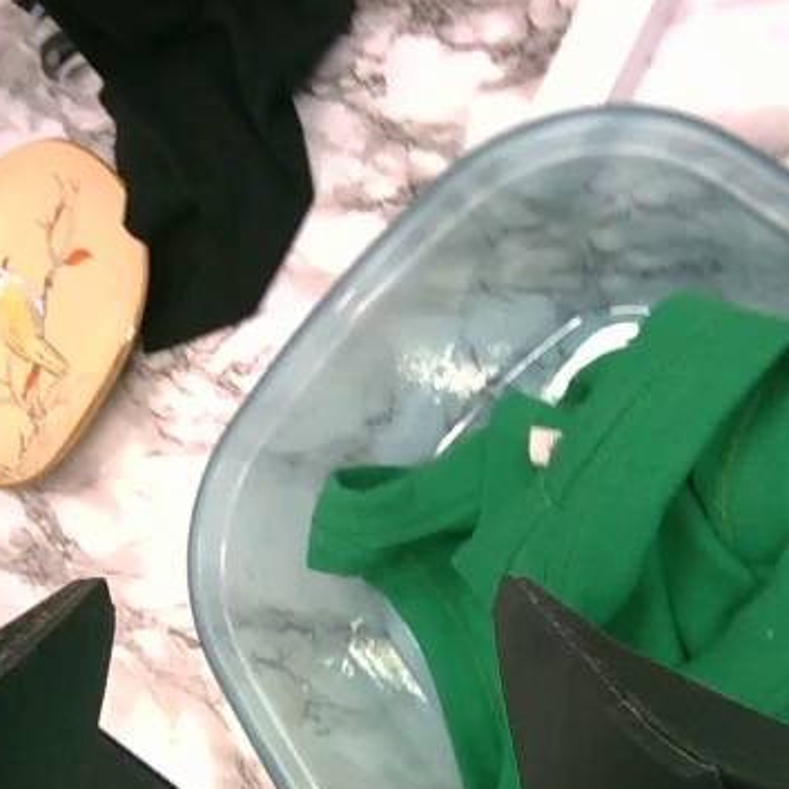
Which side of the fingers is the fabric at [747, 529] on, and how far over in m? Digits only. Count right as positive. 0.111
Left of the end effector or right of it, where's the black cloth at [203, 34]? left
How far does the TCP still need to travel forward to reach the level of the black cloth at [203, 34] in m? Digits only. 0.367
